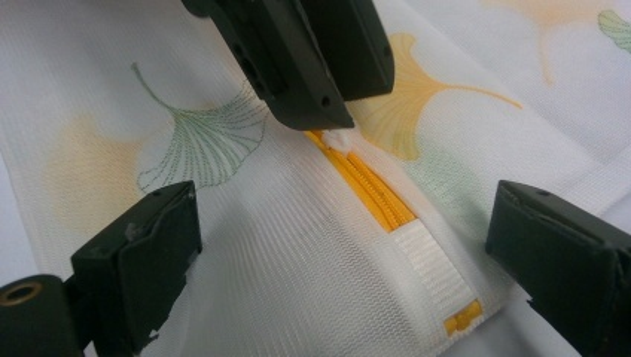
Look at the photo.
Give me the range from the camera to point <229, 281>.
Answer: 9.1 centimetres
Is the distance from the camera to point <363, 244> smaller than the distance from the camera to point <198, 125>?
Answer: yes
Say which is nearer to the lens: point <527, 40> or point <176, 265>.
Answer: point <176, 265>
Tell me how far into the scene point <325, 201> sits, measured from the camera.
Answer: 9.8 centimetres
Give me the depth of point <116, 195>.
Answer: 10.3 centimetres
